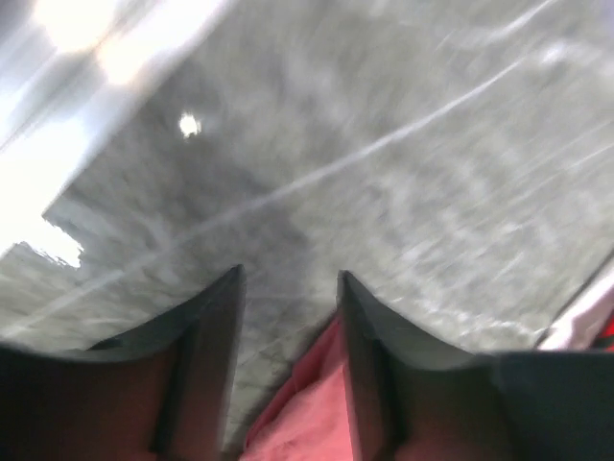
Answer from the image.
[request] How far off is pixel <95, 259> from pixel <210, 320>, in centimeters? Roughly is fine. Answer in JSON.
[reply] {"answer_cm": 8}
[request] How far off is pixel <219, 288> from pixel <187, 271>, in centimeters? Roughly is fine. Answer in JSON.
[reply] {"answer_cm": 6}
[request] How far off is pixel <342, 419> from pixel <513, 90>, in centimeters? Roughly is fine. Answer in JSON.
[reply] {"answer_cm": 21}
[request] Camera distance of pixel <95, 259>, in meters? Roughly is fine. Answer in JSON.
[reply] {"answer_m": 0.15}
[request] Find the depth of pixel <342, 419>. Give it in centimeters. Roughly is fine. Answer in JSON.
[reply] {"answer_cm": 22}
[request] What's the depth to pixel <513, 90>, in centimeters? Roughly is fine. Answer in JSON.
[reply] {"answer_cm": 21}
